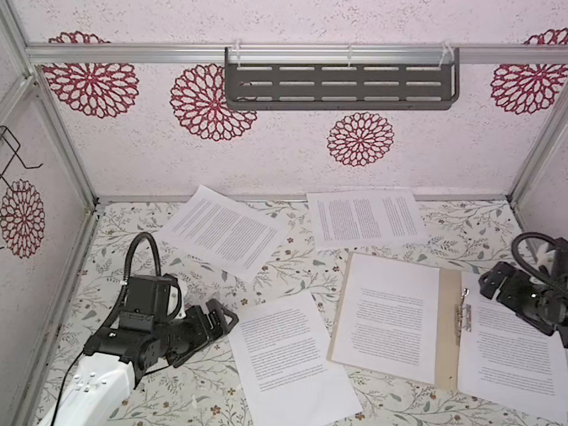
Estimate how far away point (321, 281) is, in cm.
106.5
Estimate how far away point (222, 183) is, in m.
1.24
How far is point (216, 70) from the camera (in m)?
0.99
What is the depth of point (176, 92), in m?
1.03
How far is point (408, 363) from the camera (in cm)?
93.2
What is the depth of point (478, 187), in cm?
126.4
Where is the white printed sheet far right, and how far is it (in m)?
(339, 219), 1.191 m
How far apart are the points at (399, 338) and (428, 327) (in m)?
0.07
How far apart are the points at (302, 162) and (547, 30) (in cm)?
61.2
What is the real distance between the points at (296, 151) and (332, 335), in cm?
48.2
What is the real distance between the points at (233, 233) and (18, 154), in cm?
50.4
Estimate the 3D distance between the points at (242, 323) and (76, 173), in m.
0.60
